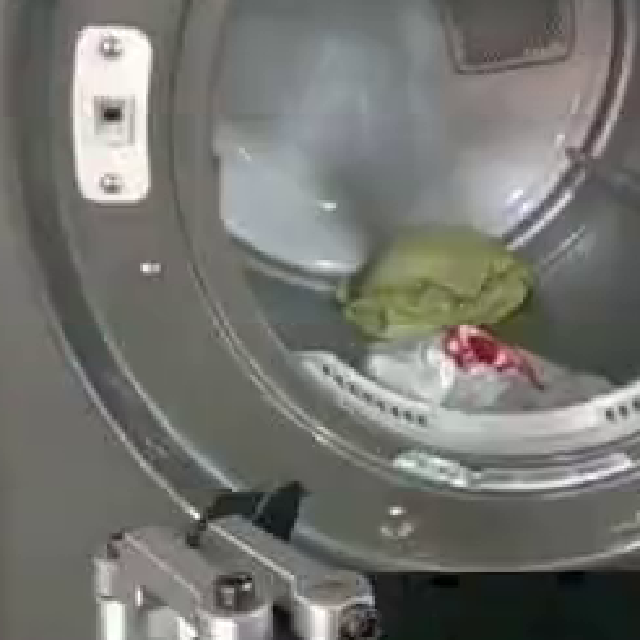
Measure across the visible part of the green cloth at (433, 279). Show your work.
Actual size: about 2.8 cm
Endpoints: (343, 294), (525, 265)
Size in the image = sqrt((525 - 343)^2 + (294 - 265)^2) = 184 px
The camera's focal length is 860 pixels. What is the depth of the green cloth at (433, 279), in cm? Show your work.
Depth = focal length * actual size / size in the image = 860 * 2.8 / 184 = 13.1 cm
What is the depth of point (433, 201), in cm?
13.9
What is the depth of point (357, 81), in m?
0.137
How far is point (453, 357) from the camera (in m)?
0.101
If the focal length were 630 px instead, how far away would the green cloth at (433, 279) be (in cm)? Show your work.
Depth = focal length * actual size / size in the image = 630 * 2.8 / 184 = 9.6 cm
